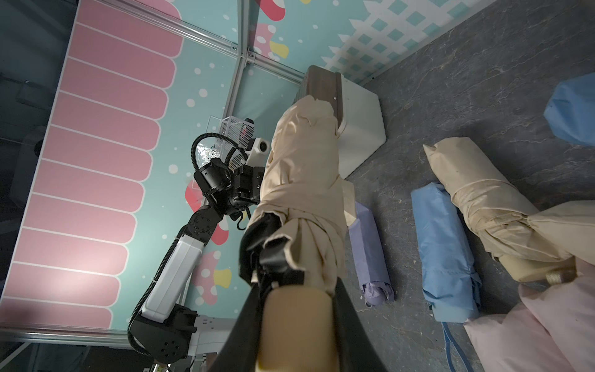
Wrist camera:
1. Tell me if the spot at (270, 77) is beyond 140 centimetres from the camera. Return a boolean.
false
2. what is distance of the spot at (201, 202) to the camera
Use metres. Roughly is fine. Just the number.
0.76
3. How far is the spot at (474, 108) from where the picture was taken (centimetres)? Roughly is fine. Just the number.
34
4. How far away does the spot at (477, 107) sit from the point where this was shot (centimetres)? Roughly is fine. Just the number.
33
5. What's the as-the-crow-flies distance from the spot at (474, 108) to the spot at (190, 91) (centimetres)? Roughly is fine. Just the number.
81
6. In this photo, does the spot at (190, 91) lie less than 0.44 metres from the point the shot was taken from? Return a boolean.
false
